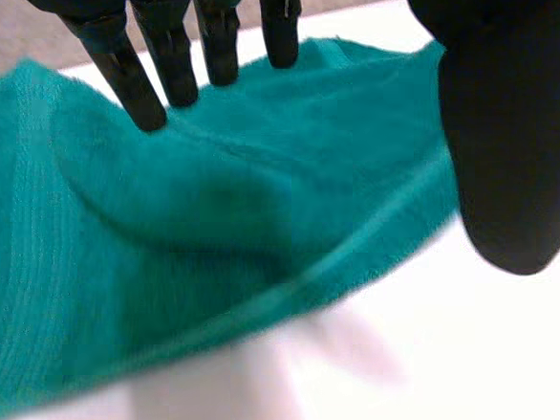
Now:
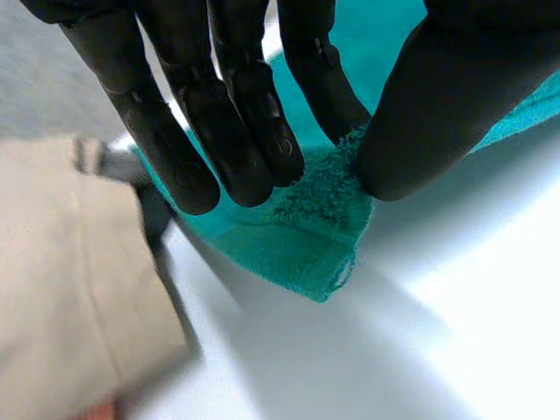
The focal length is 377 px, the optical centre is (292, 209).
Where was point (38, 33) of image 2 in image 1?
out of view
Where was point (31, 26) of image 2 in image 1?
out of view
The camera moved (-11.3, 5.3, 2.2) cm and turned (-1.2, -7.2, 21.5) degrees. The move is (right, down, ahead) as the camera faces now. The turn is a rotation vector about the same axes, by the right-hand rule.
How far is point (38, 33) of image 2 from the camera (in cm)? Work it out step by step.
In image 1: out of view, so can't triangulate
Depth by eye ~ 48.1 cm
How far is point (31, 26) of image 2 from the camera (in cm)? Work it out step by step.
In image 1: out of view, so can't triangulate
Depth by eye ~ 47.5 cm
